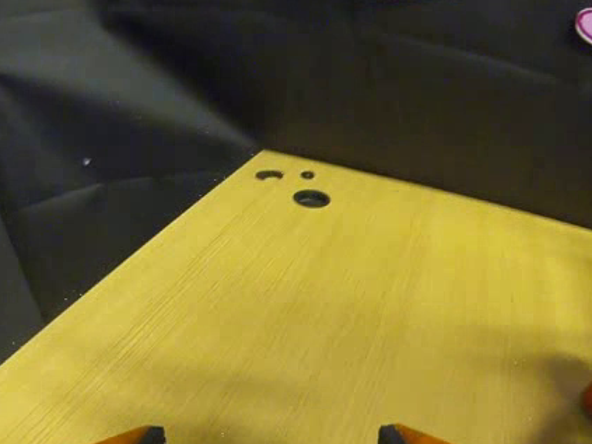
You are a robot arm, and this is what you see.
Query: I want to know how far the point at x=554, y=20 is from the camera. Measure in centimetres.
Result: About 44.3 centimetres.
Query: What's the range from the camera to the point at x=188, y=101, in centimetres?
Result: About 69.8 centimetres.
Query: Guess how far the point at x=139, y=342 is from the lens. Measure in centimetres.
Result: About 38.3 centimetres.
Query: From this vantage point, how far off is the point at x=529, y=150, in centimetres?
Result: About 58.4 centimetres.
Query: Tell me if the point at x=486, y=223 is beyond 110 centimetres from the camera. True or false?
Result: False.
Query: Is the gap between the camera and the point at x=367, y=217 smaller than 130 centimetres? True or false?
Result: True.
